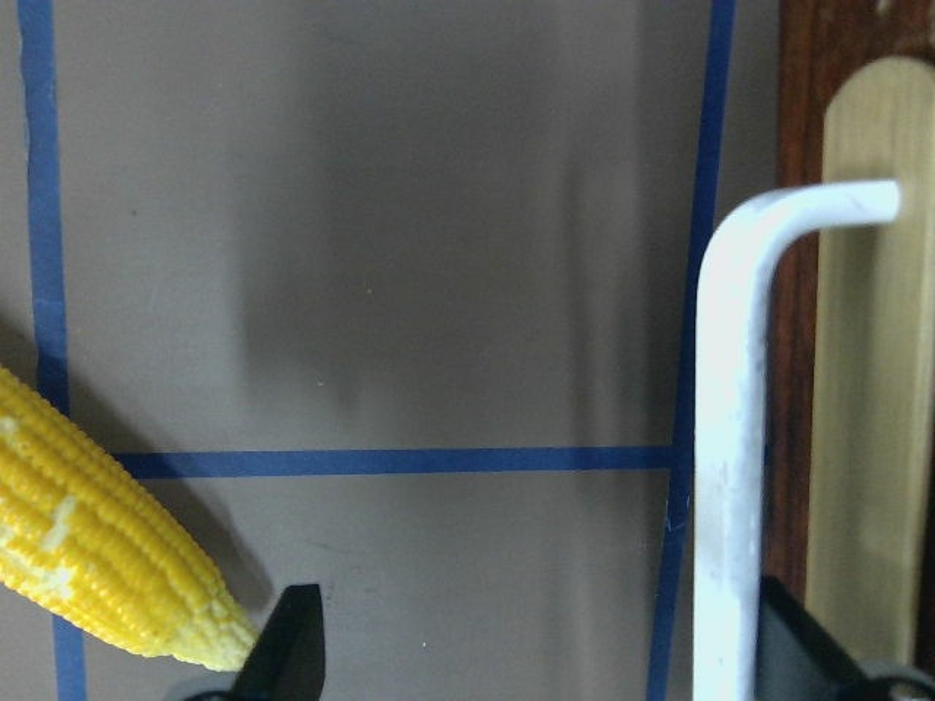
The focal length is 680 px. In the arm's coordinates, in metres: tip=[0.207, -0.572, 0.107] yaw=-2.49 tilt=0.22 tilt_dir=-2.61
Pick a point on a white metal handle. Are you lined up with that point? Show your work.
White metal handle: pixel (751, 240)
Spot straight below the gripper: (443, 459)
Error right in the image ≈ 0.027 m
Error up in the image ≈ 0.081 m
Image right, in the arm's axes = (cos(yaw), sin(yaw)) = (cos(-2.49), sin(-2.49)) = (-0.795, -0.606)
Image up, in the arm's axes = (-sin(yaw), cos(yaw)) = (0.606, -0.795)
Move = error right × image right + error up × image up = 0.027 × (-0.795, -0.606) + 0.081 × (0.606, -0.795) = (0.028, -0.081) m
Target = tip + move = (0.207, -0.572) + (0.028, -0.081) = (0.235, -0.653) m
Length of the move = √(0.028² + (-0.081)²) = 0.086 m
Lined up (within 0.02 m)? 0.086 ≥ 0.02, so no
